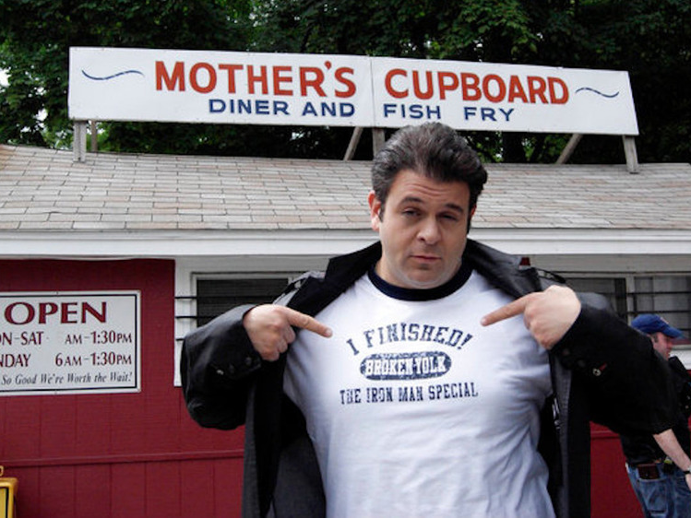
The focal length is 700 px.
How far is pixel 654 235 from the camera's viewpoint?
6.10m

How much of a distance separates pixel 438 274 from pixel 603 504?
5322 mm

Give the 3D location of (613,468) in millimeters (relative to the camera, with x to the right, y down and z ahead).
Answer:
(2425, 1895, 6348)

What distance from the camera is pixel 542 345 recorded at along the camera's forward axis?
1.76 metres

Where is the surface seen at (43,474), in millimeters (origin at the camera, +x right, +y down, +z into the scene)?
(-2361, 1686, 5523)

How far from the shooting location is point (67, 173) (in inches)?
271

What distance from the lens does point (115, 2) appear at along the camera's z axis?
1227 cm

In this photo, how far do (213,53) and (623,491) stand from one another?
19.7ft

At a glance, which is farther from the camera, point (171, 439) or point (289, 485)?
point (171, 439)

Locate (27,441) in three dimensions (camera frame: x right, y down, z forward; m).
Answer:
(-2.49, 1.43, 5.51)

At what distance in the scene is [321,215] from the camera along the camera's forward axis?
605 cm

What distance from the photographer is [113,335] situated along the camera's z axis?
574 cm

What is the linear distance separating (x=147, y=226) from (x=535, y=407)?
4.13m

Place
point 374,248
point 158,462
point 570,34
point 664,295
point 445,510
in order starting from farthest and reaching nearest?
point 570,34, point 664,295, point 158,462, point 374,248, point 445,510

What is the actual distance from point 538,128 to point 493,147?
7258 millimetres

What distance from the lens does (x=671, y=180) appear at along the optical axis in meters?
8.43

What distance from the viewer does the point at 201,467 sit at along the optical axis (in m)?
5.75

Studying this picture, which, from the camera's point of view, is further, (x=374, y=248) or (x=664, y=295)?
(x=664, y=295)

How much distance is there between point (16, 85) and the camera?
42.9 feet

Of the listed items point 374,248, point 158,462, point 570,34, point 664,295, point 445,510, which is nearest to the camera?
point 445,510

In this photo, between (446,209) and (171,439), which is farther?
(171,439)

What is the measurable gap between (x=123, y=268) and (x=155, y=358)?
0.78 meters

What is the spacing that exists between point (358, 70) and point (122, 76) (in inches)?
102
